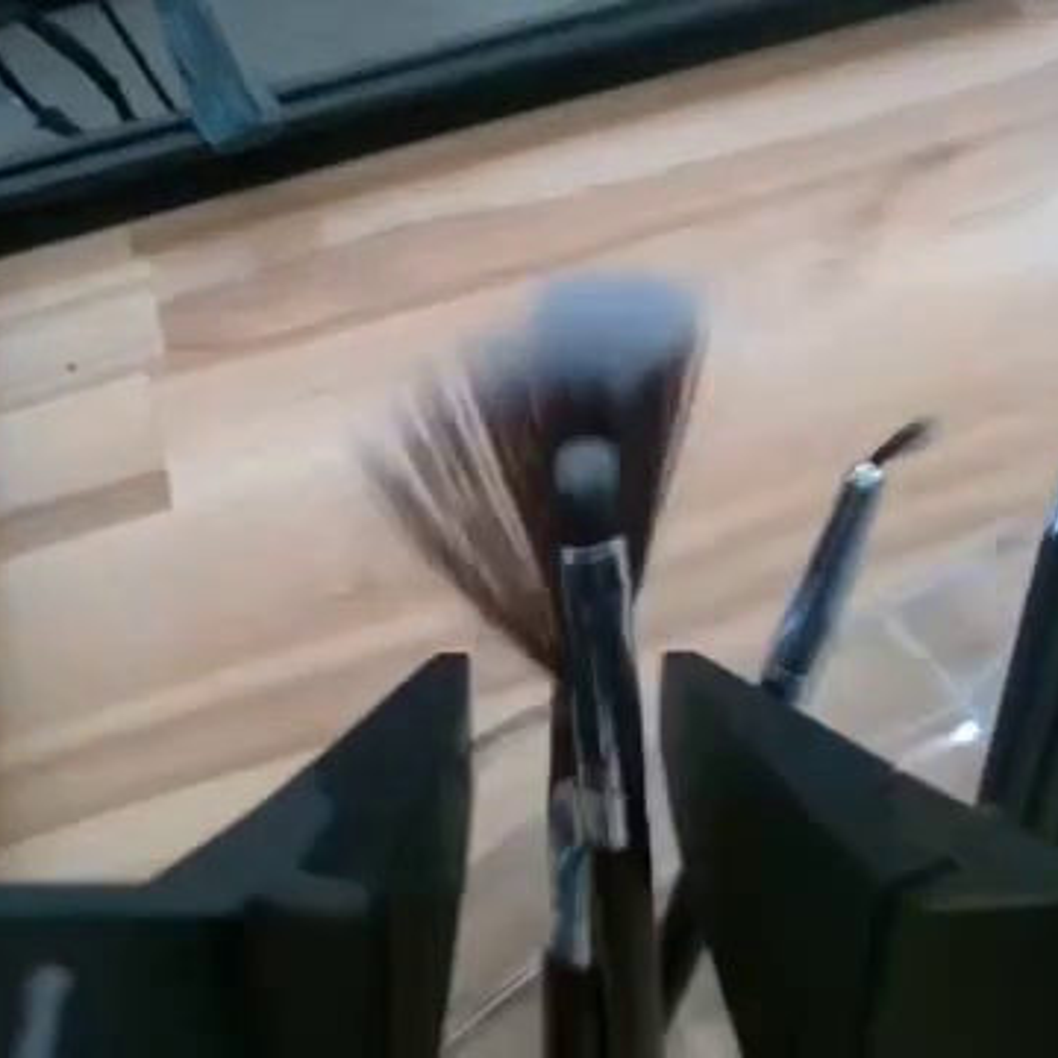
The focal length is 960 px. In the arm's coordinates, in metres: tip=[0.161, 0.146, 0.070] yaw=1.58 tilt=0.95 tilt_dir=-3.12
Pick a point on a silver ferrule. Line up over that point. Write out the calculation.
Silver ferrule: at (592, 568)
Spot straight below the gripper: (574, 703)
Gap right in the picture ≈ 0.001 m
Gap up in the picture ≈ 0.009 m
Picture right, in the arm's axes = (cos(yaw), sin(yaw)) = (cos(1.58), sin(1.58)) = (-0.009, 1.000)
Picture up, in the arm's axes = (-sin(yaw), cos(yaw)) = (-1.000, -0.009)
Move = gap right · picture right + gap up · picture up = 0.001 · (-0.009, 1.000) + 0.009 · (-1.000, -0.009) = (-0.009, 0.001) m
Target = tip + move = (0.161, 0.146) + (-0.009, 0.001) = (0.152, 0.147) m
Distance to move = √((-0.009)² + 0.001²) = 0.009 m
Lined up to begin with (within 0.02 m)? 0.009 < 0.02, so yes
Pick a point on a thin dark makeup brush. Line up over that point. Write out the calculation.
Thin dark makeup brush: at (1050, 627)
Spot straight below the gripper: (574, 703)
Gap right in the picture ≈ 0.055 m
Gap up in the picture ≈ 0.007 m
Picture right, in the arm's axes = (cos(yaw), sin(yaw)) = (cos(1.58), sin(1.58)) = (-0.009, 1.000)
Picture up, in the arm's axes = (-sin(yaw), cos(yaw)) = (-1.000, -0.009)
Move = gap right · picture right + gap up · picture up = 0.055 · (-0.009, 1.000) + 0.007 · (-1.000, -0.009) = (-0.007, 0.055) m
Target = tip + move = (0.161, 0.146) + (-0.007, 0.055) = (0.154, 0.201) m
Distance to move = √((-0.007)² + 0.055²) = 0.055 m
Lined up to begin with (within 0.02 m)? 0.055 ≥ 0.02, so no
